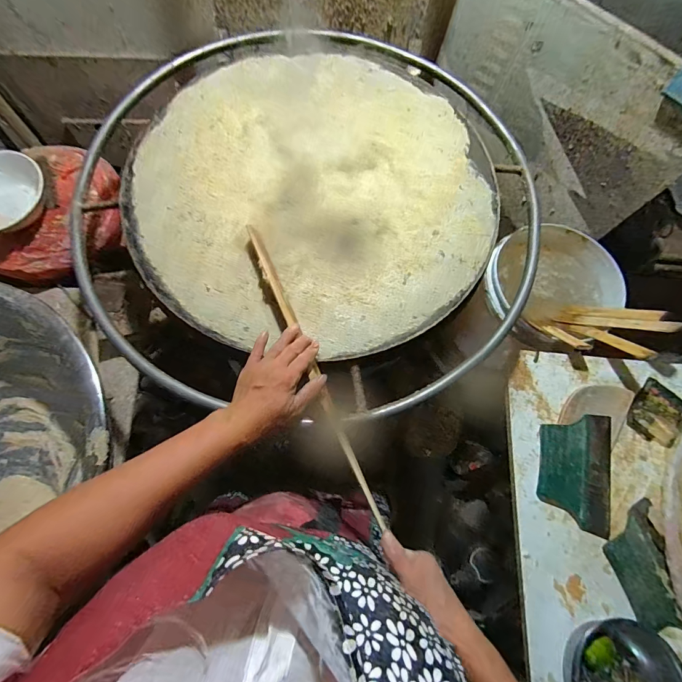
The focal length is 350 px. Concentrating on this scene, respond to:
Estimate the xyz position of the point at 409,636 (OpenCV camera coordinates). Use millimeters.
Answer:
(40, 176, 218)

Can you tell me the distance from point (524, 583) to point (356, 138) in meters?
0.813

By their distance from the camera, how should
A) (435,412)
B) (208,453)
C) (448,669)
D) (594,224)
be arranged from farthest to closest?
(435,412), (594,224), (208,453), (448,669)

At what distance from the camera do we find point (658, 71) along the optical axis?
632 millimetres

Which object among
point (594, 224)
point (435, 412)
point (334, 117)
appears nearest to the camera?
point (334, 117)

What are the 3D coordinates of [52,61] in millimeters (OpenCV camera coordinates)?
(-785, -758, 920)

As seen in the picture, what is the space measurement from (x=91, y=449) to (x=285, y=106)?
66.0 cm

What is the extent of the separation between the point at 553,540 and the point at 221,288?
69.5 centimetres

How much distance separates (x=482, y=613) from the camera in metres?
1.093

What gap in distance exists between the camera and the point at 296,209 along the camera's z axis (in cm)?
58.7

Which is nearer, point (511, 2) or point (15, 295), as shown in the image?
point (15, 295)

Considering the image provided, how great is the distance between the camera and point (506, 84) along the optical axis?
0.820 meters

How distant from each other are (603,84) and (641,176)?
20.0 centimetres

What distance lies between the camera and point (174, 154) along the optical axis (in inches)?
23.62

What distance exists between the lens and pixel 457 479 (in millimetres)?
1327

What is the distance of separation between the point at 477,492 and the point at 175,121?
134.7 cm

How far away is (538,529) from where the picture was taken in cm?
62.8

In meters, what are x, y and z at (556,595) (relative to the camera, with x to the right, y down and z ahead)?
(0.348, 0.412, 0.597)

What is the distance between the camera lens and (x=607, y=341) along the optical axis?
0.714 metres

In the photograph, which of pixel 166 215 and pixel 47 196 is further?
pixel 47 196

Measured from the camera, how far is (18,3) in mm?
817

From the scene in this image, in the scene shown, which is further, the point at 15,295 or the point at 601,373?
the point at 601,373

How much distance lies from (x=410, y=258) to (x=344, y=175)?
0.630 feet
